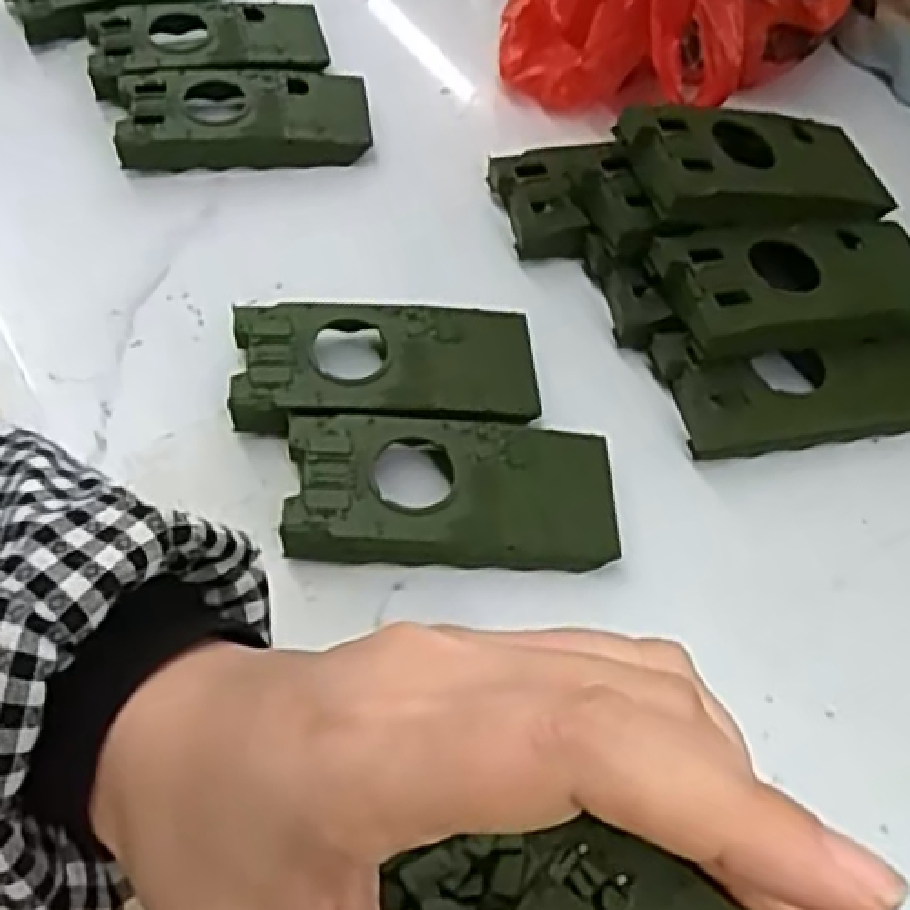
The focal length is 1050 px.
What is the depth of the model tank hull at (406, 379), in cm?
36.8
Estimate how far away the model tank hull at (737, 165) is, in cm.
38.6
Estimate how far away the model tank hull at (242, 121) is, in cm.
44.5
